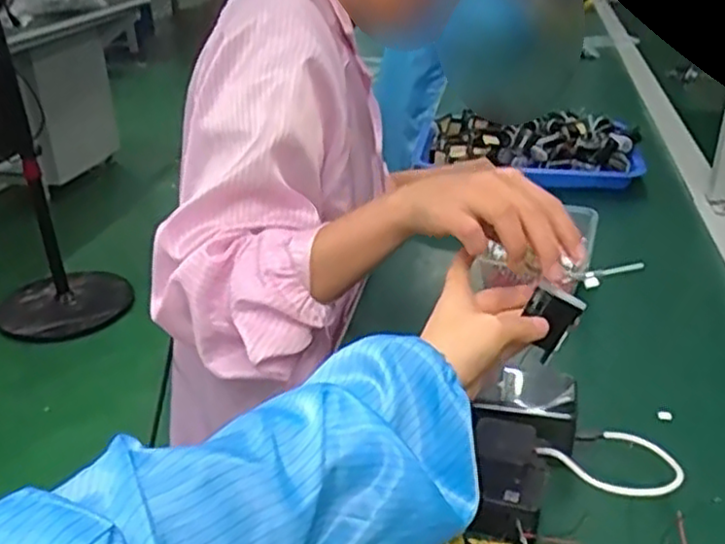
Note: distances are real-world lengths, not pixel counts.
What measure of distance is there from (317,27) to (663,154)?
0.723 metres

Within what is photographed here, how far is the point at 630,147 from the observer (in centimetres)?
107.4

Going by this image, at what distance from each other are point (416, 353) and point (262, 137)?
276 millimetres

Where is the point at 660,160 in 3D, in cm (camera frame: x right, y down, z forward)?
(46.2, -17.3, 111.8)

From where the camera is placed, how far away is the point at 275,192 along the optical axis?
628mm

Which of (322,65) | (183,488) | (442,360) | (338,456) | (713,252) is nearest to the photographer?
(183,488)

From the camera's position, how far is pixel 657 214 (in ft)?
3.202

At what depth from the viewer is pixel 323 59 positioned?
25.05 inches

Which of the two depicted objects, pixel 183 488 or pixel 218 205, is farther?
pixel 218 205

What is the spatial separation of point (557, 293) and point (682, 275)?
0.424 m

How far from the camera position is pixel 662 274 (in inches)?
33.26

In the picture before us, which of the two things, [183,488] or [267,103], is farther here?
[267,103]

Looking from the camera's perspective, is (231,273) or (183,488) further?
(231,273)

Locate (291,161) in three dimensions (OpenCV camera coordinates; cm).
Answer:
(-6.2, -9.6, 62.4)

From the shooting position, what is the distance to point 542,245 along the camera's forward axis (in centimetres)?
47.0

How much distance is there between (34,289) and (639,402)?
236.4 centimetres

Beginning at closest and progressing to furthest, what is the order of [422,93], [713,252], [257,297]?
[257,297] → [713,252] → [422,93]

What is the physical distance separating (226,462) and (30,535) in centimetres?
9.0

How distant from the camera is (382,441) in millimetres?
363

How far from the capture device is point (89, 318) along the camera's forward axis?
2400 millimetres

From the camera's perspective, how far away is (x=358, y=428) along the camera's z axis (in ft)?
1.216

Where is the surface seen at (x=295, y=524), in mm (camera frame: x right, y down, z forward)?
(-30, 115, 330)

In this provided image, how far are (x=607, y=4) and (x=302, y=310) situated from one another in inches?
95.34
